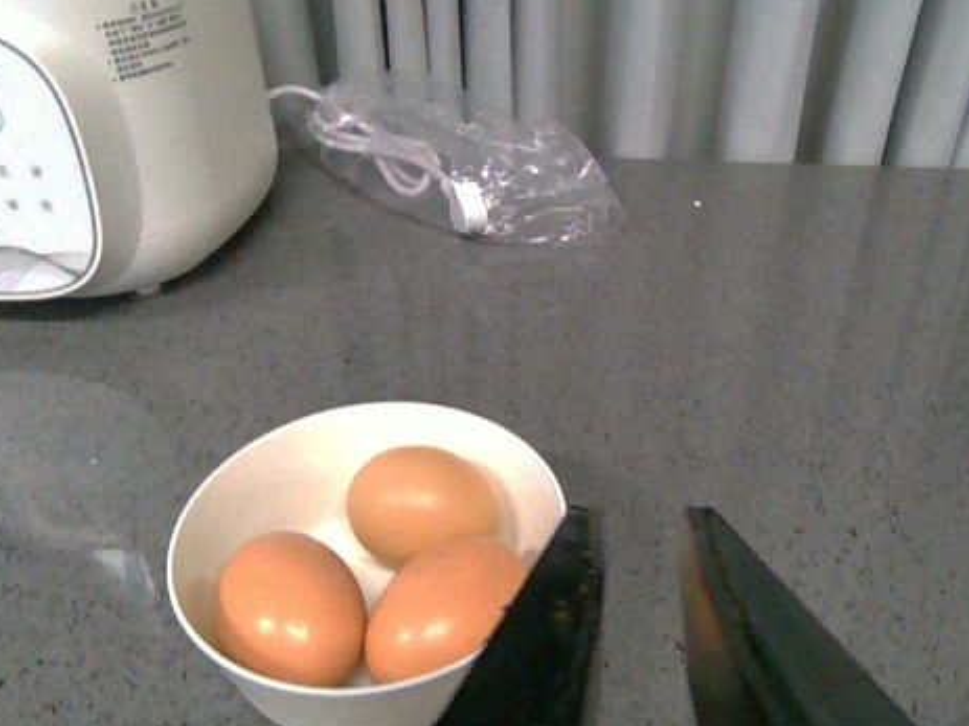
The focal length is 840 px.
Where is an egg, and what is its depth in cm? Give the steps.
Pixel: (291, 616)
Opposite edges: (217, 596), (364, 617)
Span in pixels = √((364 − 217)² + (617 − 596)²) = 148 px
Physical span ≈ 4.2 cm
Distance = focal length × physical span / span in pixels = 840 × 4.2 / 148 = 23.8 cm
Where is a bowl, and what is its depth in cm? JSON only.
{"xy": [287, 480], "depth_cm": 28.7}
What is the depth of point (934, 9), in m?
0.61
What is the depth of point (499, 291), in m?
0.47
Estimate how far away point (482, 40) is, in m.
0.61
